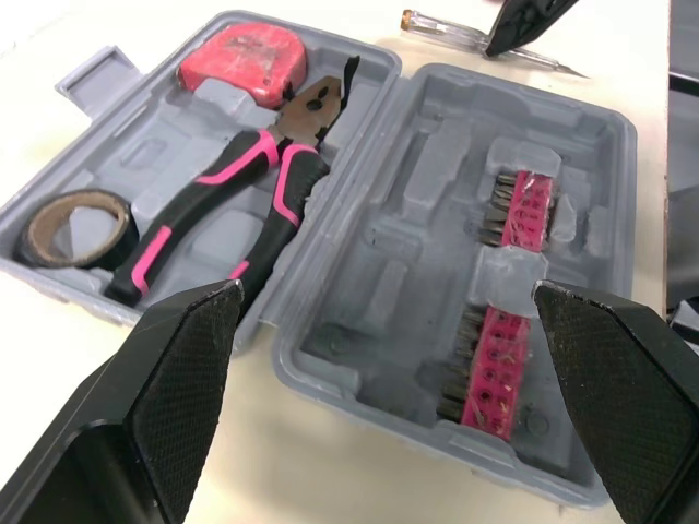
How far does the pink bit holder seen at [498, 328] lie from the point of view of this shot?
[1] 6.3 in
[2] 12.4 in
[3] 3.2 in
1
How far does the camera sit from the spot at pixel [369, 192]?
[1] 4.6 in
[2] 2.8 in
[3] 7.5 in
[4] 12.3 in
3
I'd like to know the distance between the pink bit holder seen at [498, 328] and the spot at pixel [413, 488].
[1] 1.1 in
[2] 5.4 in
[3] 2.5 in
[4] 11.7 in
3
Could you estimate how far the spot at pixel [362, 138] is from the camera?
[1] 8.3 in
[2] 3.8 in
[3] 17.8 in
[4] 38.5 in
1
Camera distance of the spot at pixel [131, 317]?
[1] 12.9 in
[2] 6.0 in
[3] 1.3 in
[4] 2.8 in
2
